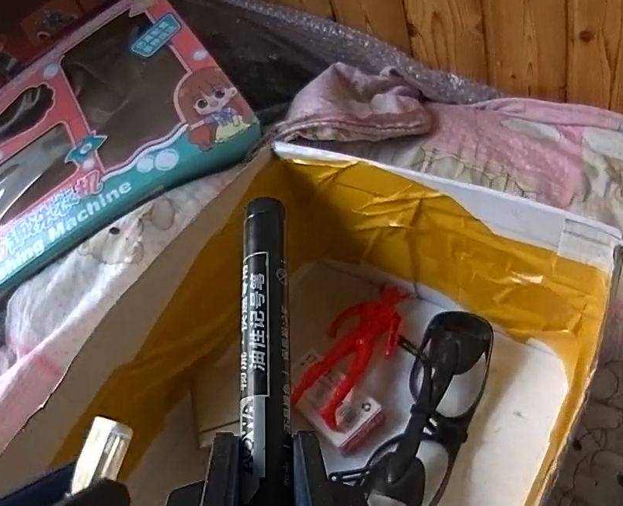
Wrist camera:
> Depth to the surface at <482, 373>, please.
27.7 centimeters.
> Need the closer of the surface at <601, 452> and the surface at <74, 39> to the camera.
The surface at <601, 452>.
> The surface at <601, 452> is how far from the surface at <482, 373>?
9.6 centimeters.
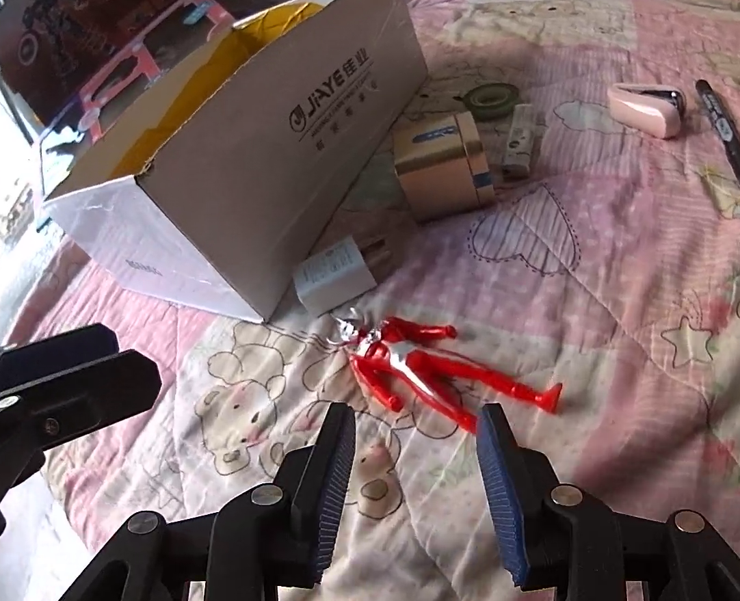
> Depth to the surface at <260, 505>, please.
7.6 centimeters.
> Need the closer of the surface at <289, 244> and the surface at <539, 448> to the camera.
The surface at <539, 448>.
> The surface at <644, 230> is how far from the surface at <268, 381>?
22.3 centimeters.
